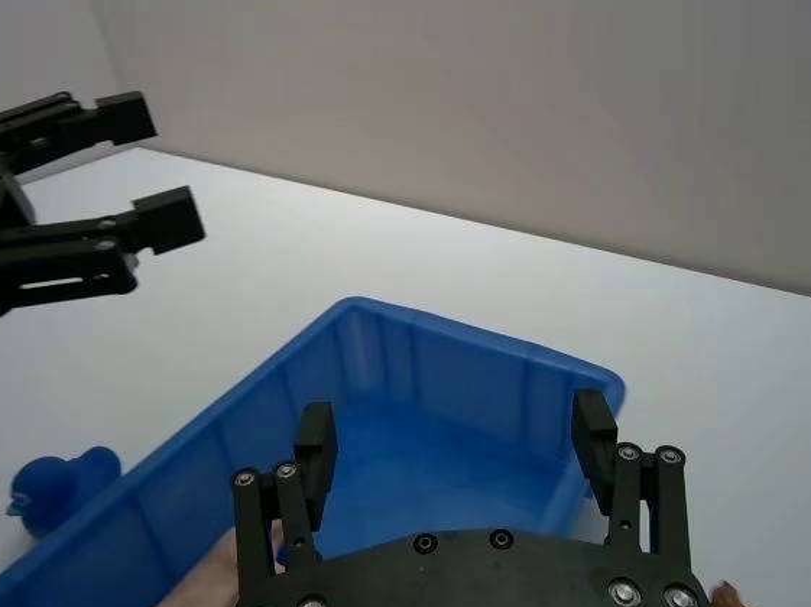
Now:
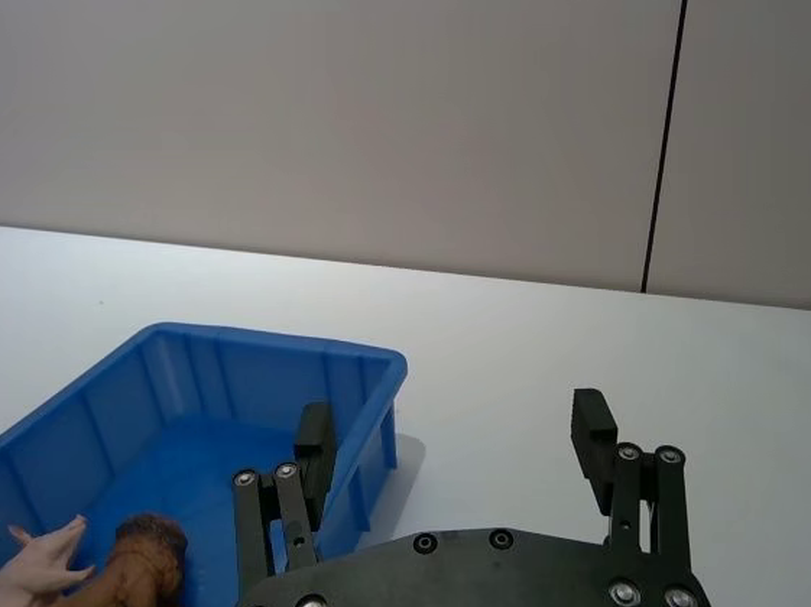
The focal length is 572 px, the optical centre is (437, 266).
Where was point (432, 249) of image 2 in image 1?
[632, 231]
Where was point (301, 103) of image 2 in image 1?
[504, 58]
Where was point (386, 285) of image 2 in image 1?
[577, 267]
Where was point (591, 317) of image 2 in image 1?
out of view
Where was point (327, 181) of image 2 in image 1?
[522, 145]
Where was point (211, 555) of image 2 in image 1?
hidden
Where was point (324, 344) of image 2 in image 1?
[528, 349]
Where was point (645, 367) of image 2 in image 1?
out of view
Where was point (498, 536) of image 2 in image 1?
on the gripper
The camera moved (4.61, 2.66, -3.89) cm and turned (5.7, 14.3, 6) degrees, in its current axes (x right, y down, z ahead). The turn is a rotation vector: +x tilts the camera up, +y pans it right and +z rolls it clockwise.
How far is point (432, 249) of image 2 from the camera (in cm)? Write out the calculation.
Match in image 1: (632, 231)
Lens distortion: small
Without the rotation = (632, 231) rotated by (-5.7, -14.3, -6) degrees = (481, 277)
Disparity in x = 481 - 432 = 49 px
Pixels from centre = 481 - 437 = 44 px
Depth = (focal length * move right - pixels from centre * move ahead) / disparity = (572 * 4.61 - 44 * (-3.89)) / 49 = (2636.92 - (-171.16)) / 49 = 2808.08 / 49 = 57.3 cm
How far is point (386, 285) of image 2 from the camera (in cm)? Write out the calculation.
Match in image 1: (577, 267)
Lens distortion: small
Without the rotation = (577, 267) rotated by (-5.7, -14.3, -6) degrees = (434, 317)
Disparity in x = 434 - 386 = 48 px
Pixels from centre = 434 - 437 = -3 px
Depth = (focal length * move right - pixels from centre * move ahead) / disparity = (572 * 4.61 - (-3) * (-3.89)) / 48 = (2636.92 - 11.67) / 48 = 2625.25 / 48 = 54.7 cm
